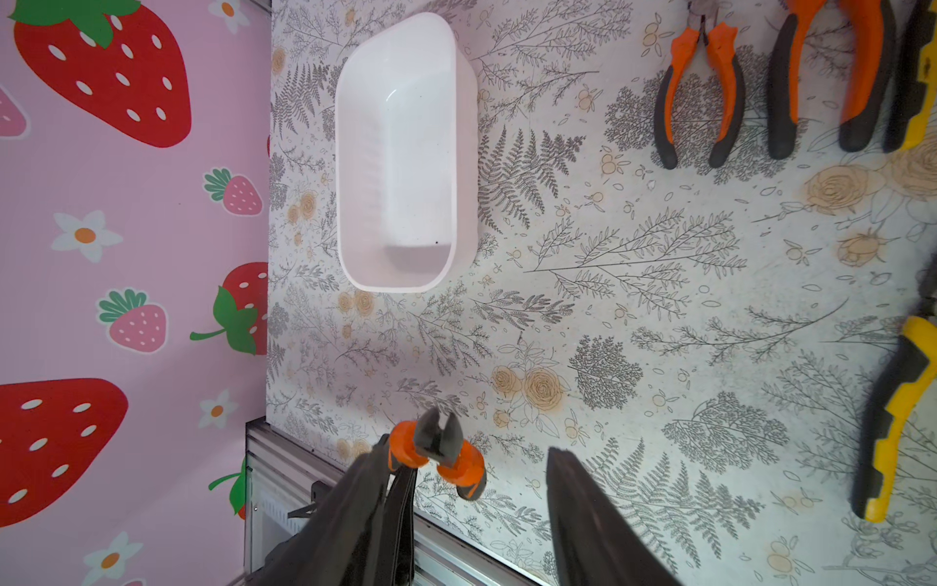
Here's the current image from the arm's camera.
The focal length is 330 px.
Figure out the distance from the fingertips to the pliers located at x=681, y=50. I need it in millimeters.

Roughly 306 millimeters.

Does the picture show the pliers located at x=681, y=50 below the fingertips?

No.

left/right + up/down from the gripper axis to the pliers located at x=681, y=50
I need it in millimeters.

161 millimeters to the right; 125 millimeters up.

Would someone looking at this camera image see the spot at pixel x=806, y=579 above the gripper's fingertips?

No.

